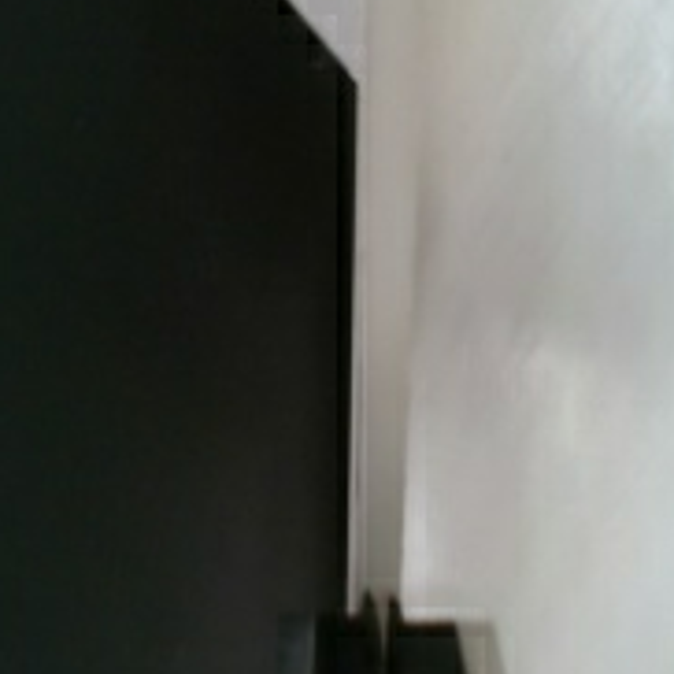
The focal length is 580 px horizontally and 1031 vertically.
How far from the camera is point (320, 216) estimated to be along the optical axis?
0.106m

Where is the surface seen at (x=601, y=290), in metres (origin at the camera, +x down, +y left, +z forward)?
(-0.005, -0.050, 0.111)

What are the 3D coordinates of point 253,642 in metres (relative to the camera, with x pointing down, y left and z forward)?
(0.036, 0.018, 0.124)

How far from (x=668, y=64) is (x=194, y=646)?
0.361 ft

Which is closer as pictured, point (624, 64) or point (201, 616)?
point (624, 64)

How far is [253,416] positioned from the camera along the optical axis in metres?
0.114

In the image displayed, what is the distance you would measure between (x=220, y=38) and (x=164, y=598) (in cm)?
6.5

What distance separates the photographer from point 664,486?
0.120 metres

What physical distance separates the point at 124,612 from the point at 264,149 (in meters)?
0.062

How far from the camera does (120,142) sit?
10.3 cm

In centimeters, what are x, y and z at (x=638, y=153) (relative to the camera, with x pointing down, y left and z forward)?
(-1.8, -5.4, 10.5)

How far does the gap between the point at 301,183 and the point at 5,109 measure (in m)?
0.051

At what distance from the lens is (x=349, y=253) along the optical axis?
0.353 feet

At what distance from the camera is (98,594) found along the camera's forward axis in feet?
0.397

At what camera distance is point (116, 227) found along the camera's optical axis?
10.6 centimetres

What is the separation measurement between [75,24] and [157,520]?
5.4 centimetres

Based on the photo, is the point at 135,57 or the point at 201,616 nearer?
the point at 135,57

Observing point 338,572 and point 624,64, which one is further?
point 338,572

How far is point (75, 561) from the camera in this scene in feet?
0.392

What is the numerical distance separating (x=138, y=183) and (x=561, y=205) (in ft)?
0.253

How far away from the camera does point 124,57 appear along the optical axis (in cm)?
10.0
